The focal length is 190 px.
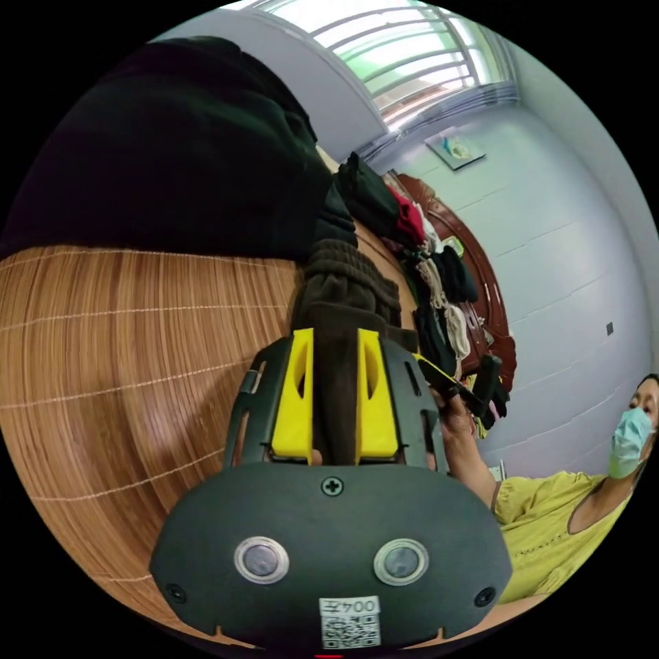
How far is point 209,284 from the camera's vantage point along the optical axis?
16.5 centimetres

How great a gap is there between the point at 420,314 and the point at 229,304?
2.550ft

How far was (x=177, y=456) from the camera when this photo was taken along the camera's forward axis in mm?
95

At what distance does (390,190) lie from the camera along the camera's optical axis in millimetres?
793

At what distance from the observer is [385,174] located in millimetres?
1568

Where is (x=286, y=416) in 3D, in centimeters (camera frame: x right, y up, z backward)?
(-1.8, -3.2, -7.2)

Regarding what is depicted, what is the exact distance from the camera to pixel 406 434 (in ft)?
0.215

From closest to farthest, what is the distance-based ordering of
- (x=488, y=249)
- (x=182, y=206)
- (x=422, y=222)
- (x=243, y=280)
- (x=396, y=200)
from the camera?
(x=182, y=206) → (x=243, y=280) → (x=396, y=200) → (x=422, y=222) → (x=488, y=249)

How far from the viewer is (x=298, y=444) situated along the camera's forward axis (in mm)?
63

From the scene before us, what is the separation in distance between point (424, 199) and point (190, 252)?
2119 millimetres

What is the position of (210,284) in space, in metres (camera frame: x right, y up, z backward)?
(-0.119, 0.051, -0.166)

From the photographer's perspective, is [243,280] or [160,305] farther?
[243,280]

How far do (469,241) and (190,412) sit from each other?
202.1 cm

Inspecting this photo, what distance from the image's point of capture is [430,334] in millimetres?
723

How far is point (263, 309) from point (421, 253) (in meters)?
1.179

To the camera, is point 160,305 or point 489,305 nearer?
point 160,305

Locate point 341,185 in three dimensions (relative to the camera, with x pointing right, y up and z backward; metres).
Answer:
(0.044, 0.637, -0.678)

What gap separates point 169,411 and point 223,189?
20.4 centimetres

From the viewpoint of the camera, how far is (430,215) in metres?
1.487

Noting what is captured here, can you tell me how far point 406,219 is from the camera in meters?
0.806

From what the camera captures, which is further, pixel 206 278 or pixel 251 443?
pixel 206 278

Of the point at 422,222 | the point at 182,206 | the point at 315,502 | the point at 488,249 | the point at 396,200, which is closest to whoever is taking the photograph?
the point at 315,502

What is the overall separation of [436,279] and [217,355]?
1.181 meters
